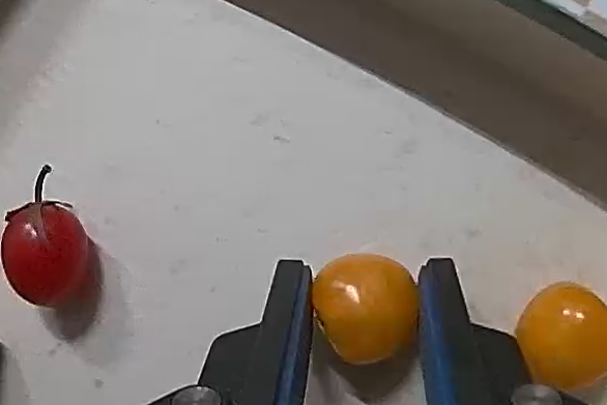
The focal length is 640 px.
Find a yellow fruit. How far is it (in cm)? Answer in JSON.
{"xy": [362, 295], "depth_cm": 11.2}
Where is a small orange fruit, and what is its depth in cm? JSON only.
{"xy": [569, 333], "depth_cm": 10.9}
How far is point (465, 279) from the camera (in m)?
0.131
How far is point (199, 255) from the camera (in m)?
0.141
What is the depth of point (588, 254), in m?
0.128
